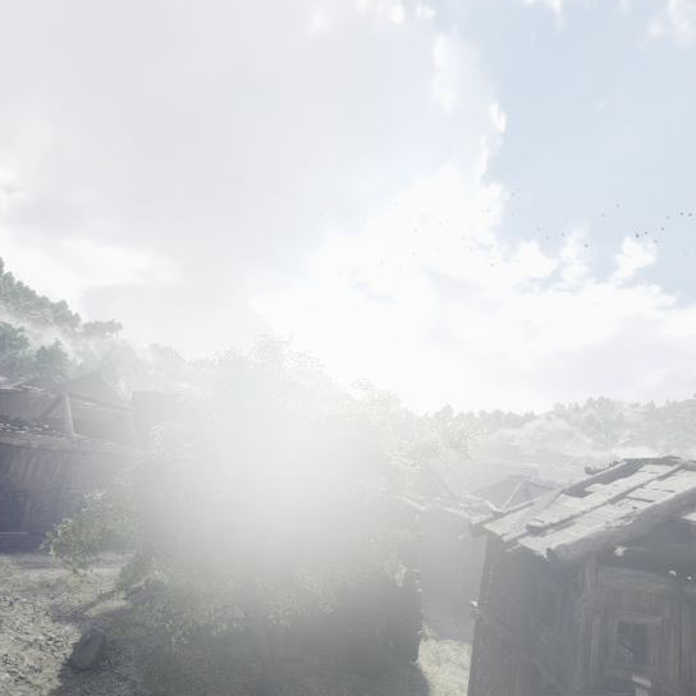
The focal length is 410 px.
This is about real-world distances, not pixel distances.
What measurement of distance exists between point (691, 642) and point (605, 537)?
299 centimetres

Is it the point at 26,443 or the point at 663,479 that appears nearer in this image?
the point at 663,479

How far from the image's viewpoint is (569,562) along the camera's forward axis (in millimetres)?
9858

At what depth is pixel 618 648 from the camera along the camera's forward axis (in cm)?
1285

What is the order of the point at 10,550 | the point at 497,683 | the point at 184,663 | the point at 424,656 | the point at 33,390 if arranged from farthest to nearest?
the point at 33,390
the point at 10,550
the point at 424,656
the point at 184,663
the point at 497,683

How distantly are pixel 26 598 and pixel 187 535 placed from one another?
12.1m

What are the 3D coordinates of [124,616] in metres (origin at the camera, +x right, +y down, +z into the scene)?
(-9.01, 10.86, 15.96)

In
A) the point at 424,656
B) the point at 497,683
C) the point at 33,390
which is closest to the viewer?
the point at 497,683

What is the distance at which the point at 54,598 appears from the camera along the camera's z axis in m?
16.0

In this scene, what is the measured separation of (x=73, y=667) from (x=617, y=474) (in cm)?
1916

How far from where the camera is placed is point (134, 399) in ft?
124

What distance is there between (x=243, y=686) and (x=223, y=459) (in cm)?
943

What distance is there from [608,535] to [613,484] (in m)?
4.58

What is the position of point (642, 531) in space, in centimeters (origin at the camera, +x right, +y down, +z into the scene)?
(726, 457, 1017)

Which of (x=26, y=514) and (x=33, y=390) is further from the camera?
(x=33, y=390)

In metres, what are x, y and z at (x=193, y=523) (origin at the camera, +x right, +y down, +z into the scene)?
(-3.92, 4.49, 10.15)

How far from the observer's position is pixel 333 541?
11370mm

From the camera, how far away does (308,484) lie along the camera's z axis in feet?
37.5

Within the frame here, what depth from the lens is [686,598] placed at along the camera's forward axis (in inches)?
392

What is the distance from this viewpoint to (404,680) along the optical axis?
52.3 ft

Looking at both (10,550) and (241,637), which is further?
(10,550)

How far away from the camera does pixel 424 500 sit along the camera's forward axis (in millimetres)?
19771

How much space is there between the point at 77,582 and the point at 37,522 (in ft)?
30.1
